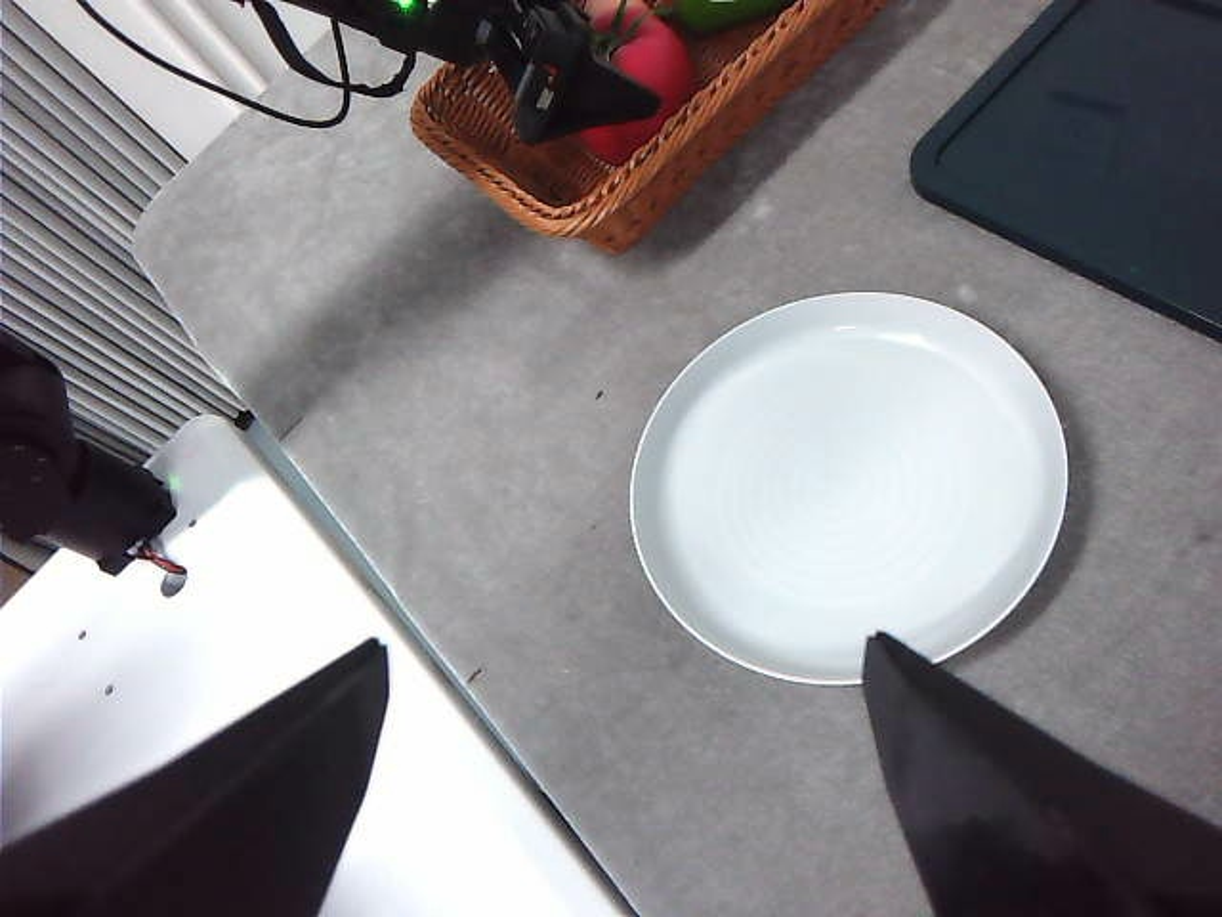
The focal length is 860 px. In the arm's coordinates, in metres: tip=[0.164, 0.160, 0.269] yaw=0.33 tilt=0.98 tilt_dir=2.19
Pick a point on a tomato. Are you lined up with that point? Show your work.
Tomato: at (650, 79)
Where the gripper would land if lowered straight down: (889, 865)
Error right in the picture ≈ -0.054 m
Error up in the picture ≈ 0.367 m
Picture right, in the arm's axes = (cos(yaw), sin(yaw)) = (cos(0.33), sin(0.33)) = (0.946, 0.324)
Picture up, in the arm's axes = (-sin(yaw), cos(yaw)) = (-0.324, 0.946)
Move = error right * picture right + error up * picture up = -0.054 * (0.946, 0.324) + 0.367 * (-0.324, 0.946) = (-0.170, 0.330) m
Target = tip + move = (0.164, 0.160) + (-0.170, 0.330) = (-0.006, 0.490) m
Length of the move = sqrt((-0.170)^2 + 0.330^2) = 0.371 m
Lined up (within 0.02 m)? 0.371 >= 0.02, so no
